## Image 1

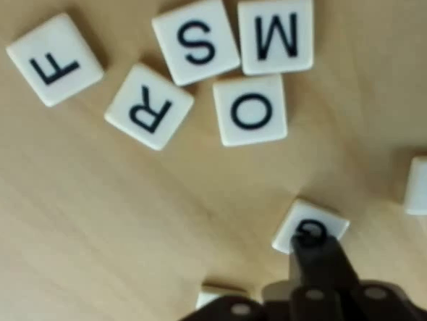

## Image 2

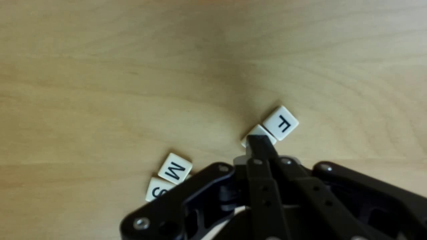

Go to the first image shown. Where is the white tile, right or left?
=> left
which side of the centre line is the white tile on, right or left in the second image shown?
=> right
